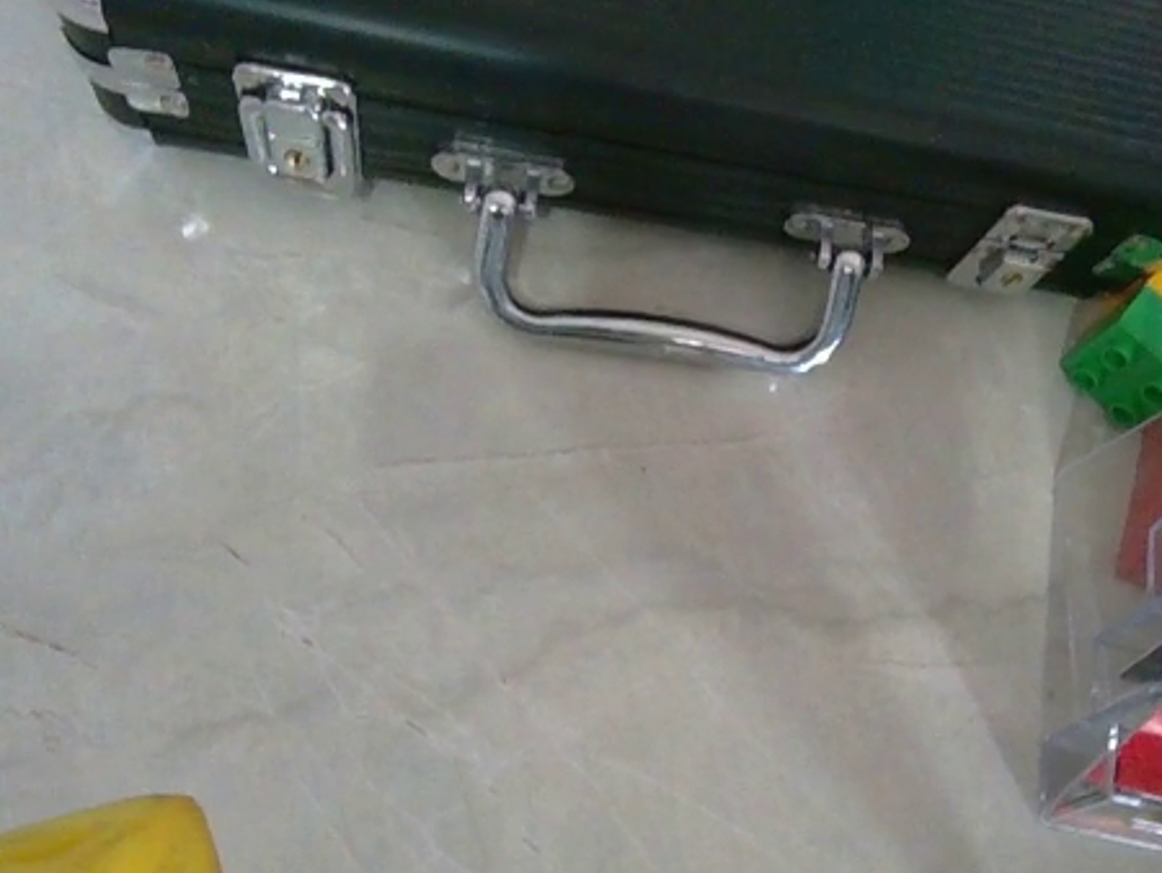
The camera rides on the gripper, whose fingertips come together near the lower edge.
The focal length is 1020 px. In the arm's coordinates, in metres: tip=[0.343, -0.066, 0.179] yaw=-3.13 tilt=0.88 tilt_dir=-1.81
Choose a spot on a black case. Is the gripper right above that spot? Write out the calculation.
Black case: pixel (920, 37)
Going straight down, the gripper lands at: (522, 870)
Gap right in the picture ≈ 0.079 m
Gap up in the picture ≈ 0.199 m
Picture right, in the arm's axes = (cos(yaw), sin(yaw)) = (cos(-3.13), sin(-3.13)) = (-1.000, -0.012)
Picture up, in the arm's axes = (-sin(yaw), cos(yaw)) = (0.012, -1.000)
Move = gap right × picture right + gap up × picture up = 0.079 × (-1.000, -0.012) + 0.199 × (0.012, -1.000) = (-0.077, -0.200) m
Goal = tip + move = (0.343, -0.066) + (-0.077, -0.200) = (0.266, -0.266) m
Distance to move = √((-0.077)² + (-0.200)²) = 0.214 m
Lined up (within 0.02 m)? 0.214 ≥ 0.02, so no
